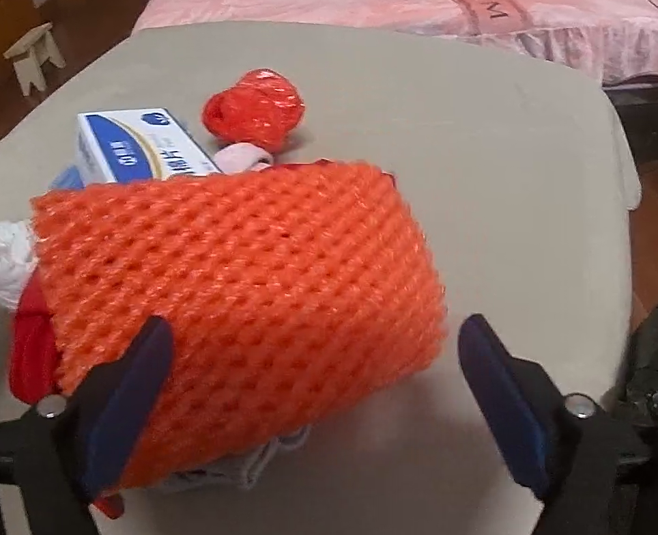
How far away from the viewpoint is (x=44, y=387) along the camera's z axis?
0.144 meters

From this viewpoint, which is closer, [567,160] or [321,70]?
[567,160]

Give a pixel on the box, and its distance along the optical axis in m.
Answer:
(138,149), 0.179 m

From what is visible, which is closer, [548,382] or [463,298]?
[548,382]

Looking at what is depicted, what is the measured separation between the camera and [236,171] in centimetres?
20.6

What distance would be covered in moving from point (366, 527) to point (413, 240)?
11.5cm

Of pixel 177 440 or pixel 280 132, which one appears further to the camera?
pixel 280 132

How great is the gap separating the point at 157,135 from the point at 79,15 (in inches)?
131.61

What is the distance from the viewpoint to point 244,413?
4.76 inches

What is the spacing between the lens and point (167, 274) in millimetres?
123

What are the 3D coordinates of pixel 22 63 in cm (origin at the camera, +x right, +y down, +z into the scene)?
(-144.7, -90.1, 139.2)

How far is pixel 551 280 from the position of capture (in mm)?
198

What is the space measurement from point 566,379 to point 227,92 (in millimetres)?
240

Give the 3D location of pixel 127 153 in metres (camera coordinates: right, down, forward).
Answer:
(-0.094, -0.051, 0.174)

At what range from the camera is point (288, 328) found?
0.128 metres

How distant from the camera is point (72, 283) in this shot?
0.113 metres

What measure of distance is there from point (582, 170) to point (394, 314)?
19.9 cm

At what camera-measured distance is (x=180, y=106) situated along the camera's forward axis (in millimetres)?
322
